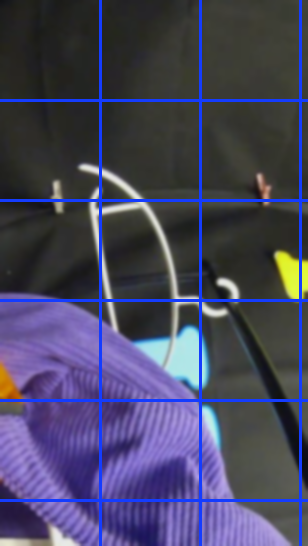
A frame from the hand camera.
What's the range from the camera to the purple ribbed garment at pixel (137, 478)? Roughly 94 mm.
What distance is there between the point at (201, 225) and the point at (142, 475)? My estimate is 966 mm.
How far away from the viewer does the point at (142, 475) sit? I'd estimate 95 mm.
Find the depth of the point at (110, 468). It's 93 mm away.
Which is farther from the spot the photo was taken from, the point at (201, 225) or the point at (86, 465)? The point at (201, 225) lies farther out.
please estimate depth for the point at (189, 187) Maybe 1081 mm.
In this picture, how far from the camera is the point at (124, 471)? It's about 94 mm away.
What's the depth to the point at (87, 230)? It's 1059 mm away.
